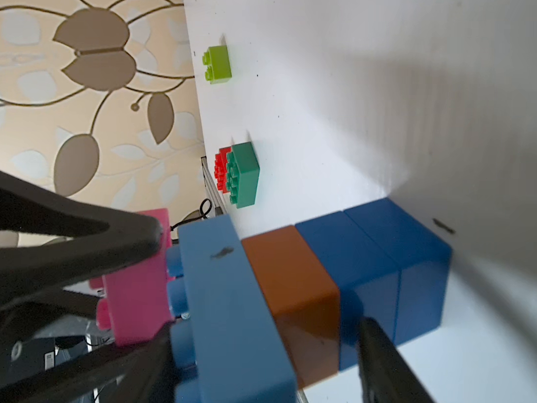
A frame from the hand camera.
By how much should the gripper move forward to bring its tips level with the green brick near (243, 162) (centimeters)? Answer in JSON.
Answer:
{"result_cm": 19.4}
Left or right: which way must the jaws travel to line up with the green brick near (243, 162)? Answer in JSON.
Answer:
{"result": "left"}
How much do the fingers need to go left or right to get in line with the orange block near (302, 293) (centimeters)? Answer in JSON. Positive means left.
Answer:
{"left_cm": -0.9}
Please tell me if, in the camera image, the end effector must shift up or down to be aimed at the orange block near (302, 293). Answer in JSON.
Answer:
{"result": "up"}
